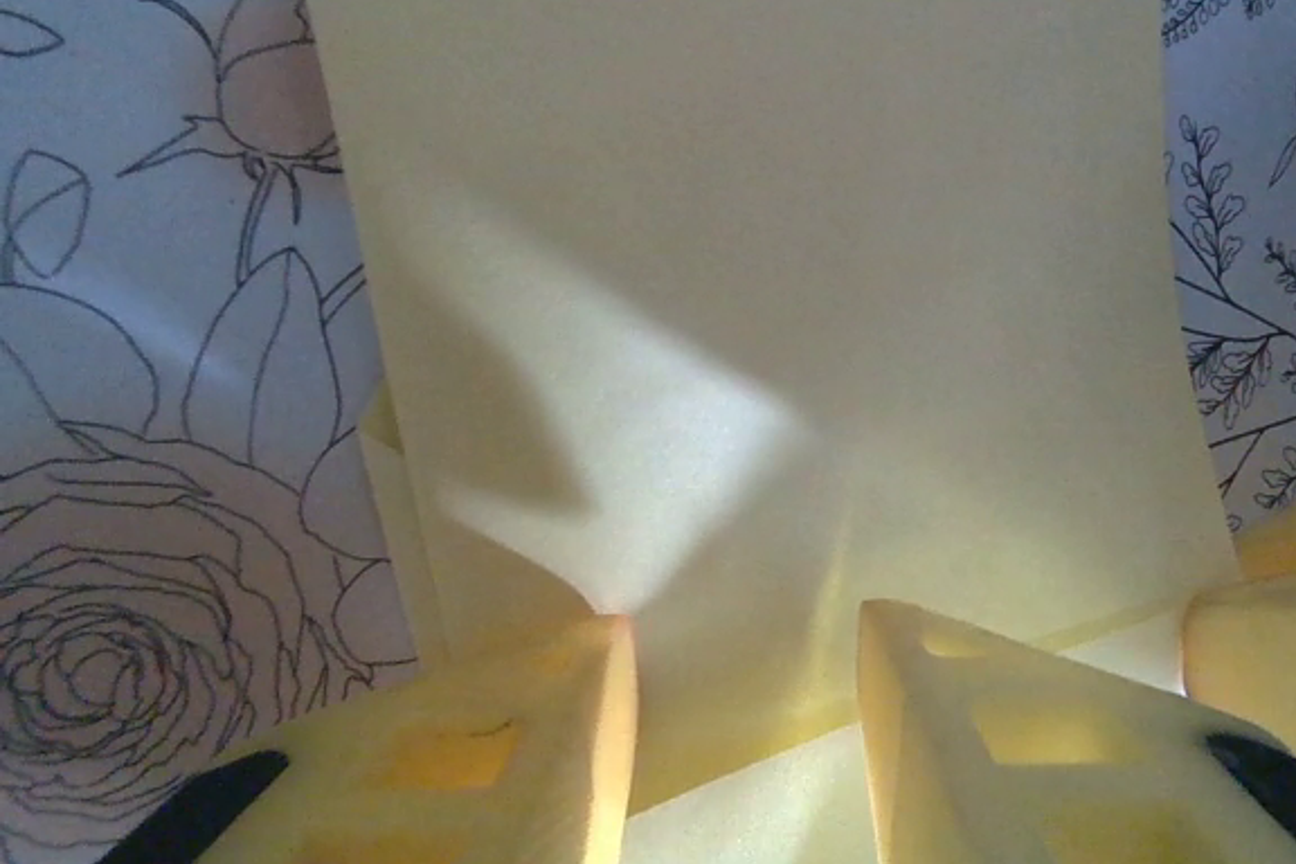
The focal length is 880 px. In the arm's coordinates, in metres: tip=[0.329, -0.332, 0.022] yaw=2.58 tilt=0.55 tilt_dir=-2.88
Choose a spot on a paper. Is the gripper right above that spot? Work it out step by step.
Paper: pixel (748, 100)
Where the gripper would land: (728, 633)
Gap right in the image ≈ 0.002 m
Gap up in the image ≈ 0.059 m
Image right, in the arm's axes = (cos(yaw), sin(yaw)) = (cos(2.58), sin(2.58)) = (-0.846, 0.533)
Image up, in the arm's axes = (-sin(yaw), cos(yaw)) = (-0.533, -0.846)
Move = gap right × image right + gap up × image up = 0.002 × (-0.846, 0.533) + 0.059 × (-0.533, -0.846) = (-0.033, -0.049) m
Goal = tip + move = (0.329, -0.332) + (-0.033, -0.049) = (0.296, -0.381) m
Length of the move = √((-0.033)² + (-0.049)²) = 0.059 m
Lined up (within 0.02 m)? 0.059 ≥ 0.02, so no
